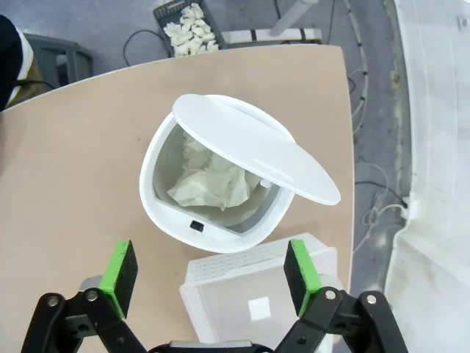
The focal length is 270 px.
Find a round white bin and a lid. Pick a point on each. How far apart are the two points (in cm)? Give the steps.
Round white bin: at (222, 121), depth ≈ 13.8 cm
Lid: at (239, 137), depth ≈ 12.9 cm
Difference across the image ≈ 1.3 cm
Depth difference = 13.8 − 12.9 = 0.9 cm
Straight-line distance = √(difference across the image² + depth difference²) = √(1.3² + 0.9²) = 1.6 cm
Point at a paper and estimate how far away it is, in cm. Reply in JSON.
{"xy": [211, 180], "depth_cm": 27.6}
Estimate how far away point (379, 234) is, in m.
1.493
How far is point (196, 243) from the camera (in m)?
0.235
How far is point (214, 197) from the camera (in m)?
0.271
